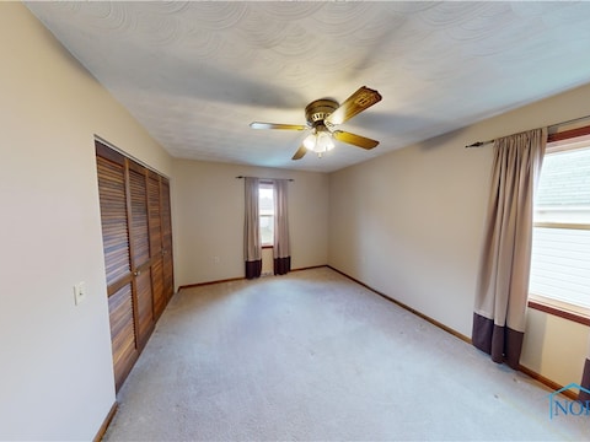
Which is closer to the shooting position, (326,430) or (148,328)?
(326,430)

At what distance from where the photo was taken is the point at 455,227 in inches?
93.3

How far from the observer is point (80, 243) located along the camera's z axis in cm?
115

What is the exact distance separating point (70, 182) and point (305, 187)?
351 centimetres

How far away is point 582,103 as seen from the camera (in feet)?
5.13

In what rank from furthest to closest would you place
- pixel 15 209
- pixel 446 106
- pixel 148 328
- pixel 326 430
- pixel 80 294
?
pixel 148 328
pixel 446 106
pixel 326 430
pixel 80 294
pixel 15 209

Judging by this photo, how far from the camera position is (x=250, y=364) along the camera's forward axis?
1902 mm

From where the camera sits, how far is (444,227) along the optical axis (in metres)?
2.47

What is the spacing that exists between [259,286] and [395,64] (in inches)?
129

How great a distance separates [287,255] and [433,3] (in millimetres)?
3677

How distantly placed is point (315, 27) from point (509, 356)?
9.08 ft

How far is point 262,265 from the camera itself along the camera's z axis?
4.09 metres

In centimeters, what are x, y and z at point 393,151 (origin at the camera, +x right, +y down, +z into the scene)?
(133, -96, 304)

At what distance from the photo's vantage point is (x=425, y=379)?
1.79 metres

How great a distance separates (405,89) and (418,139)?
125cm

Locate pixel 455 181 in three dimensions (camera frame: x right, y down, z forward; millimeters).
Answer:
(1660, -421, 2346)

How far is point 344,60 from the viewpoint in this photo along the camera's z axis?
1213mm

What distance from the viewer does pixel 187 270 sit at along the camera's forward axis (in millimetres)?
3546

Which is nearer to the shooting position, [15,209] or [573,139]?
[15,209]

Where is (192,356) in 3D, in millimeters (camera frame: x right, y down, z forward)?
(-964, 1257, 1973)

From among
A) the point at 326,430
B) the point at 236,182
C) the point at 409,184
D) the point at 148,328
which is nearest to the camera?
the point at 326,430

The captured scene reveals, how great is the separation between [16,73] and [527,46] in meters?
2.35

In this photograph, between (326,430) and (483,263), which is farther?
(483,263)
